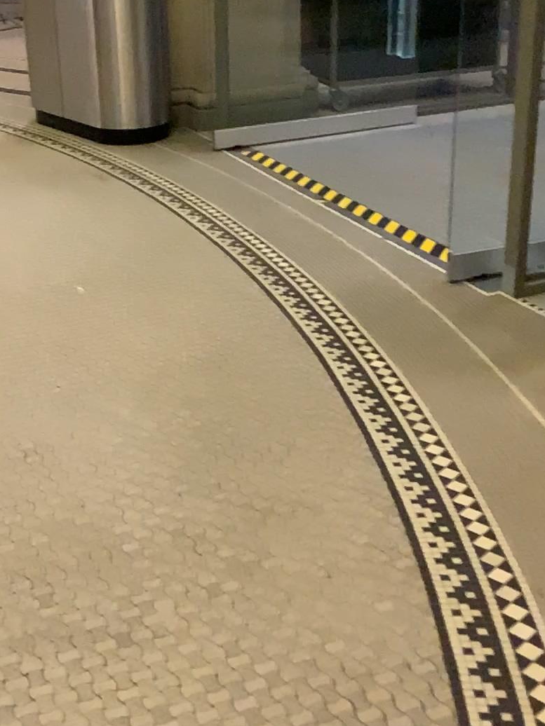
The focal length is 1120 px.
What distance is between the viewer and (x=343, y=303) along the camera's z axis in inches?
159

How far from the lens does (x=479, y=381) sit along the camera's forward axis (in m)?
3.46

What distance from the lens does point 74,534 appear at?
107 inches

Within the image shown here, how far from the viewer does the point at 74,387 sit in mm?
3427

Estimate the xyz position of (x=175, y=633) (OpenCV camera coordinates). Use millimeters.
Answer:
(-207, 567, 2376)

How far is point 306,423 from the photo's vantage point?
322 centimetres

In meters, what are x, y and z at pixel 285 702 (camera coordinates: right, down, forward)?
(0.02, 0.65, 2.19)

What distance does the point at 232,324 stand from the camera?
3.88m

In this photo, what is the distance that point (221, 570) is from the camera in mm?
2584

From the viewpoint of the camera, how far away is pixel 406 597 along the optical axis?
2483mm

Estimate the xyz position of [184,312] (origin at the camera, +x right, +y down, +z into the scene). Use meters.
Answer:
(-0.31, -0.18, 3.97)

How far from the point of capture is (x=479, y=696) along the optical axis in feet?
7.22
